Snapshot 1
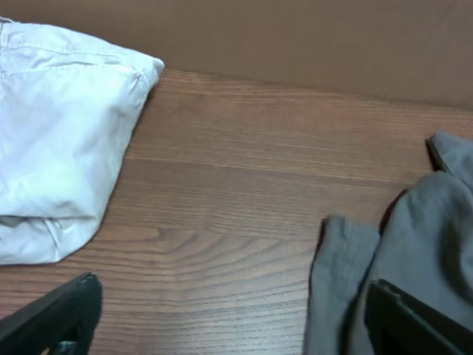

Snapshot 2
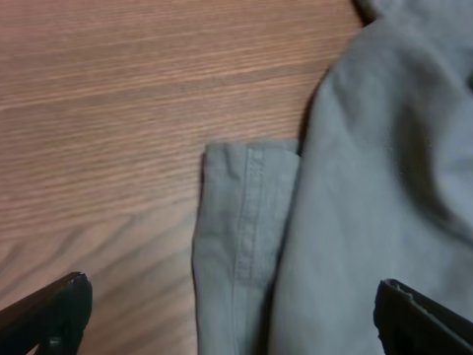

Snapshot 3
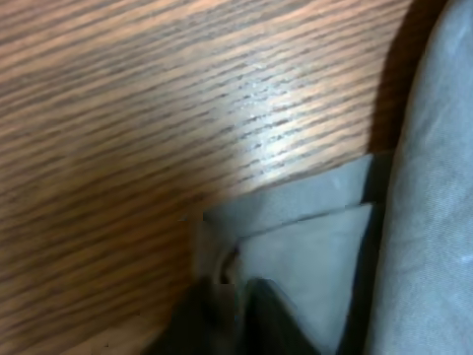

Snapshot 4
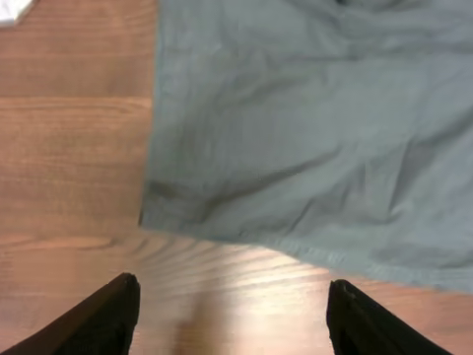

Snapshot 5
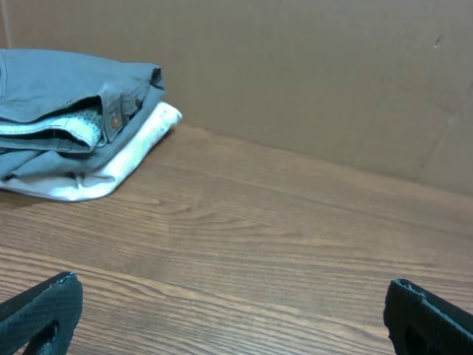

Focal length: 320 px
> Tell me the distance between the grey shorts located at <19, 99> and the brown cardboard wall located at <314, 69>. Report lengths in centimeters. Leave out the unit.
43.3
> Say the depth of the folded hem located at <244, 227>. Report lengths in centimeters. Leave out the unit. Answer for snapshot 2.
20.0
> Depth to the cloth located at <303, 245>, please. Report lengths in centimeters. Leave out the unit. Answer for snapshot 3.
10.6
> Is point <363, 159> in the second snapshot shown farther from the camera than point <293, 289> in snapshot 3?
Yes.
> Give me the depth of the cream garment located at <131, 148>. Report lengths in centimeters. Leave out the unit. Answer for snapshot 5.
41.6
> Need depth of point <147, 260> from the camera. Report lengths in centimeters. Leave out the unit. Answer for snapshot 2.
18.5
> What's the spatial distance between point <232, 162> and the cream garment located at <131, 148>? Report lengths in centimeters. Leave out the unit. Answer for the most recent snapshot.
17.6
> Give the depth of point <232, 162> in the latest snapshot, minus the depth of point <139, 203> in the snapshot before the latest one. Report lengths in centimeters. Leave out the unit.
16.5
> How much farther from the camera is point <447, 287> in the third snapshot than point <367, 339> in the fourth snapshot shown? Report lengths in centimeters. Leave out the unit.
3.1
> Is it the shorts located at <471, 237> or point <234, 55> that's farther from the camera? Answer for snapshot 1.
point <234, 55>
